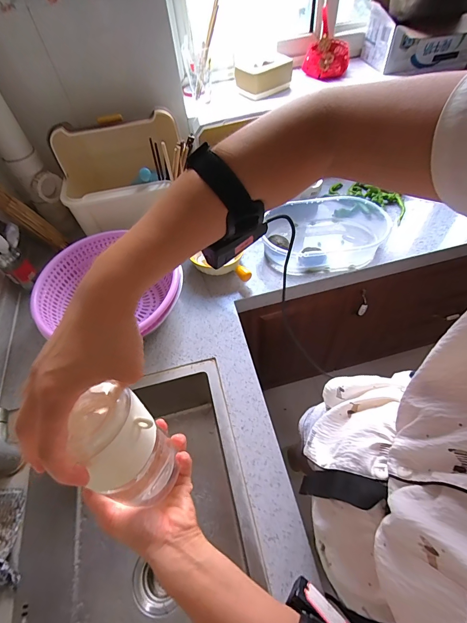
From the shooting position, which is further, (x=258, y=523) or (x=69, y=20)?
(x=69, y=20)

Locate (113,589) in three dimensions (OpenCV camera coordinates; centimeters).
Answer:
(-22.8, 52.9, 62.0)

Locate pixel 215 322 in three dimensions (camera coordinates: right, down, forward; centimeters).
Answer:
(-4.2, 2.5, 73.3)

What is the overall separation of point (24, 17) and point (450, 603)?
3.637 feet

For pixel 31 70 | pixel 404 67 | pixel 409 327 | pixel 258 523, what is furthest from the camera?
pixel 409 327

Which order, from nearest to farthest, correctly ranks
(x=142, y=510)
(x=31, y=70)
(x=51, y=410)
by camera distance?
(x=51, y=410)
(x=142, y=510)
(x=31, y=70)

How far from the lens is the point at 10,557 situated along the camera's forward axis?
1.657 ft

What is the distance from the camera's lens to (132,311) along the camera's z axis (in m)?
0.248

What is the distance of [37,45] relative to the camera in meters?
0.698

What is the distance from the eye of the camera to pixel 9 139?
743 mm

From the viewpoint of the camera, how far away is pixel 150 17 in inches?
27.60

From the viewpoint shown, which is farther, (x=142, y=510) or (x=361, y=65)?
(x=361, y=65)

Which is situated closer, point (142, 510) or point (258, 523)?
point (142, 510)

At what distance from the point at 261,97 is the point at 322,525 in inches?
42.73

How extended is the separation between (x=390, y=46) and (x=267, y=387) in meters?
1.231

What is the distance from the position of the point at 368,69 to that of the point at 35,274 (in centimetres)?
123.0

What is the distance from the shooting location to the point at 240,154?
240 millimetres

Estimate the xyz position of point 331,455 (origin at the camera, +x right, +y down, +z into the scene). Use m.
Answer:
(0.131, 0.191, 0.428)

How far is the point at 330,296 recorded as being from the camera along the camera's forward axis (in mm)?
877

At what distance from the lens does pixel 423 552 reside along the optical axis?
0.787 feet

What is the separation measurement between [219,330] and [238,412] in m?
0.187

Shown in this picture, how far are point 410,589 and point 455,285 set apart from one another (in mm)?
1037

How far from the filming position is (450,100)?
196mm
